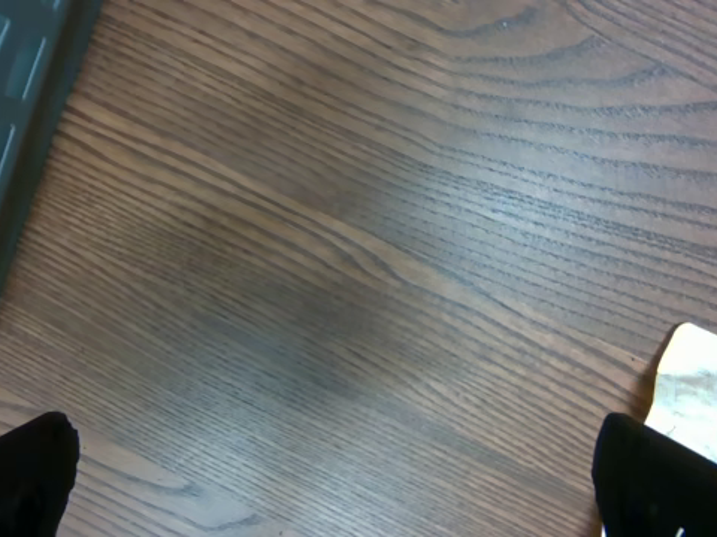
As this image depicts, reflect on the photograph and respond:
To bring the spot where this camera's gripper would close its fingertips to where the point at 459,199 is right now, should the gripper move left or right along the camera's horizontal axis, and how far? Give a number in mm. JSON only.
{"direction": "right", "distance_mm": 54}

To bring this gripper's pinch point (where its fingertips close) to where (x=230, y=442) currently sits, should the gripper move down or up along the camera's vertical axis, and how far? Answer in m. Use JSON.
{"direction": "down", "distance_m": 0.058}

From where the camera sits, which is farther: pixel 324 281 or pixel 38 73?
pixel 324 281

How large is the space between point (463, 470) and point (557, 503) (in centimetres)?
5.1

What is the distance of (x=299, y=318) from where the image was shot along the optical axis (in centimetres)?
24.0

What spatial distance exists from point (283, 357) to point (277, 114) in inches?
4.68

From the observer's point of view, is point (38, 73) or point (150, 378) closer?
point (38, 73)

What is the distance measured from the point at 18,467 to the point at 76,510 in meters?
0.237

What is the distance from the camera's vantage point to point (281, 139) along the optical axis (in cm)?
22.8

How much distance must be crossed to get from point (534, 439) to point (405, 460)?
2.56 inches

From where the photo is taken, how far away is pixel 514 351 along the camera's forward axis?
0.790 feet

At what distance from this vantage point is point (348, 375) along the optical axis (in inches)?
9.60

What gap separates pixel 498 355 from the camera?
241 millimetres

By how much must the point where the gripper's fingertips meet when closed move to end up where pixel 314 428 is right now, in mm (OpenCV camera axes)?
(-16, 49, 154)

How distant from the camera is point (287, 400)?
0.247 meters

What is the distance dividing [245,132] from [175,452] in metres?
0.171

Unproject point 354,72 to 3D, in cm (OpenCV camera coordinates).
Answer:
(-0.2, -9.0, 22.3)

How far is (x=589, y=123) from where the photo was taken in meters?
0.225

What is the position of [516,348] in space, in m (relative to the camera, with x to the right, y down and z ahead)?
(0.076, 0.039, 0.240)

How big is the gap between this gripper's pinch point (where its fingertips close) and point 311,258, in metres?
0.147

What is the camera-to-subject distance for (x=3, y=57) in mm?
161

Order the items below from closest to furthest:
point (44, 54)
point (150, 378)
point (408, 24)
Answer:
point (44, 54) → point (408, 24) → point (150, 378)

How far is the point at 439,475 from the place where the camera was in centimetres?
25.1

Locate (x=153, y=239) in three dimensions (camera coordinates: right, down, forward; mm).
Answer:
(-103, -15, 236)

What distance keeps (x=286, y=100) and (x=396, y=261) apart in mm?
92

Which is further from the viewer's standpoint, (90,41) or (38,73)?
(90,41)

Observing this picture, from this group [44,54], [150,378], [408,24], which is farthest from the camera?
[150,378]
